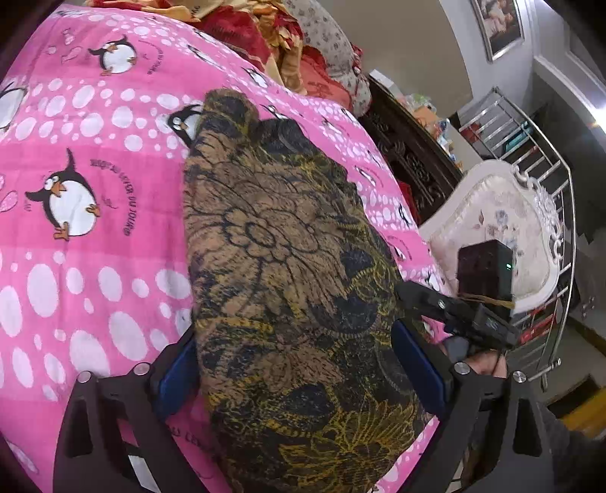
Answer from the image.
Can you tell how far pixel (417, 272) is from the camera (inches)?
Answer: roughly 13.7 inches
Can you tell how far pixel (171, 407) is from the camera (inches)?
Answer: roughly 2.4 inches
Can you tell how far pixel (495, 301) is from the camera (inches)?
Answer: roughly 6.7 inches
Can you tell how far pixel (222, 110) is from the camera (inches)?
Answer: roughly 5.4 inches
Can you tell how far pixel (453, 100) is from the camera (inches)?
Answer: roughly 55.9 inches
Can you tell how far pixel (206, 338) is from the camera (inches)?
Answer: roughly 3.1 inches
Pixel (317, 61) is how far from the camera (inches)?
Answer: roughly 26.7 inches
